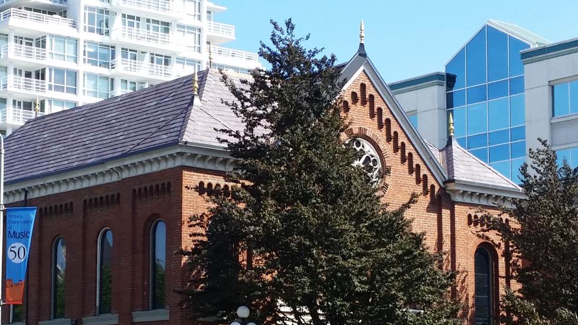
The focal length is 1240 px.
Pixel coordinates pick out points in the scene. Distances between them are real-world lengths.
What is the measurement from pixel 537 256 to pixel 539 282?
2.95 feet

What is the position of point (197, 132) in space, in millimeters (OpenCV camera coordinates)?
(-2647, -878, 35734)

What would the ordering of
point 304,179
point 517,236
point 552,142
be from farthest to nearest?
1. point 552,142
2. point 517,236
3. point 304,179

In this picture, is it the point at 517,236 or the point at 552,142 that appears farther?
the point at 552,142

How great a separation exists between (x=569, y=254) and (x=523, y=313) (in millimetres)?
2226

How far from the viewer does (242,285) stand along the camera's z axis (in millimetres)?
30718

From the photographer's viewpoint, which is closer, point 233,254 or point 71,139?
point 233,254

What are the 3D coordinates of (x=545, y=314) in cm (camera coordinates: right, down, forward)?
(779, 462, 3824)

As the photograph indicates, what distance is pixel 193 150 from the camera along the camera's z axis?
1368 inches

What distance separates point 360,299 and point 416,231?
8208 mm

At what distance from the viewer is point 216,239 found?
1229 inches

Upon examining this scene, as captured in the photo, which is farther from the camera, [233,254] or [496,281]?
[496,281]

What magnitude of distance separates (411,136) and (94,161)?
32.8 ft

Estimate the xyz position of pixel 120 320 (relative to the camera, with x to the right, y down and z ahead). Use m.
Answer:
(-4.98, 4.67, 36.37)

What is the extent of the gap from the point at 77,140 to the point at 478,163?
13.7 metres

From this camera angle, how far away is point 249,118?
107ft

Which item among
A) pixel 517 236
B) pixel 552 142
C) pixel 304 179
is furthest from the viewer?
pixel 552 142

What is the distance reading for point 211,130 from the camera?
36232mm

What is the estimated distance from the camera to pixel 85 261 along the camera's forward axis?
126ft

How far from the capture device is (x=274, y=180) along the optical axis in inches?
1219

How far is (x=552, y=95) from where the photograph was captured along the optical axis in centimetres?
7931

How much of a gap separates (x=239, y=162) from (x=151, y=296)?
6.21 m

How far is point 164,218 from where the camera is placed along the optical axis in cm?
3553
